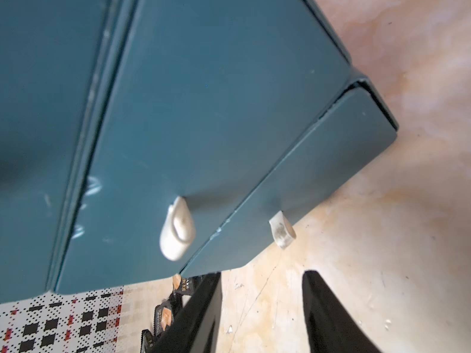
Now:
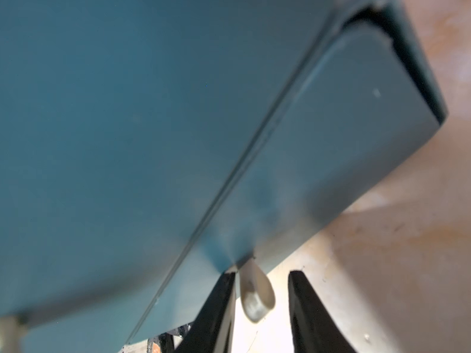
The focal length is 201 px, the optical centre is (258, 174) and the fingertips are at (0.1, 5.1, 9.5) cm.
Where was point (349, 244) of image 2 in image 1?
[341, 206]
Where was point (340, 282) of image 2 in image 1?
[332, 231]
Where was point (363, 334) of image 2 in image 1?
[346, 261]
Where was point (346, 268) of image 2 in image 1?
[337, 221]
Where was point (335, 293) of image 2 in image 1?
[329, 239]
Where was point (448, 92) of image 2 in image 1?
[399, 114]
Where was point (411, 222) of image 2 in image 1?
[378, 189]
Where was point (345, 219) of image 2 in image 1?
[339, 191]
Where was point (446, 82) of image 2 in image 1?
[398, 107]
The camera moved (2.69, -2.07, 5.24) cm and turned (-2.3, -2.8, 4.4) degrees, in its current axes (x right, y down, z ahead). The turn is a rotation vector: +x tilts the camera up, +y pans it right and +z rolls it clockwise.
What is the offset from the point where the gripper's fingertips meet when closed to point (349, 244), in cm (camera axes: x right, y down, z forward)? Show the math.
In image 1: (341, 206)
Lens distortion: small
Without the rotation = (341, 206) rotated by (2.3, 2.8, -4.4) degrees = (354, 191)
Shift in y = 191 - 244 = -53 px
Pixels from centre = 191 - 174 = 17 px
Depth = (focal length * move down - pixels from centre * move ahead) / shift = (201 * (-2.07) - 17 * 5.24) / (-53) = (-416.07 - 89.08) / (-53) = -505.15 / (-53) = 9.5 cm
Right of the camera: about 4.3 cm
Down from the camera: about 3.1 cm
From the fingertips = (right, down, depth) - fingertips = (4.3, 3.1, 9.5) - (0.1, 5.1, 9.5) = (4.2, -2.0, 0.0) cm
Between the fingers? maybe
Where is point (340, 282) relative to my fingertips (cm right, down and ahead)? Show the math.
In image 1: (332, 231)
Lens distortion: small
Without the rotation = (332, 231) rotated by (2.3, 2.8, -4.4) degrees = (346, 217)
Shift in y = 217 - 282 = -65 px
Pixels from centre = 217 - 174 = 43 px
Depth = (focal length * move down - pixels from centre * move ahead) / shift = (201 * (-2.07) - 43 * 5.24) / (-65) = (-416.07 - 225.32) / (-65) = -641.39 / (-65) = 9.9 cm
Right of the camera: about 4.0 cm
Down from the camera: about 5.0 cm
From the fingertips = (right, down, depth) - fingertips = (4.0, 5.0, 9.9) - (0.1, 5.1, 9.5) = (3.9, -0.1, 0.4) cm
Between the fingers? maybe
